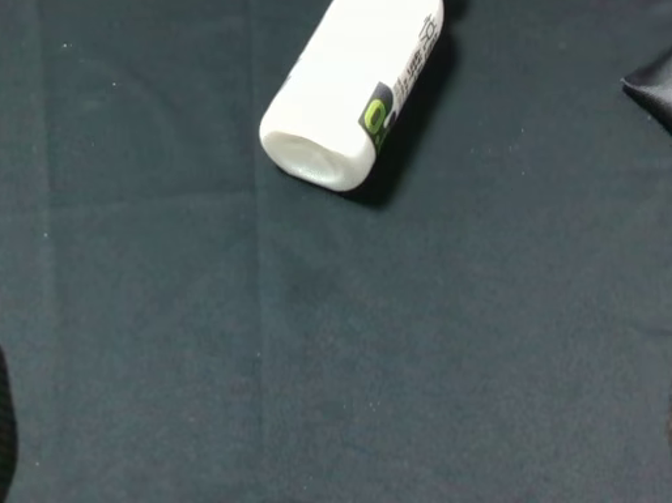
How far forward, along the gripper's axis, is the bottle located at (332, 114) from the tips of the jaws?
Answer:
24.8 centimeters
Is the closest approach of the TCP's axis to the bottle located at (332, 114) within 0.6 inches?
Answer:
No
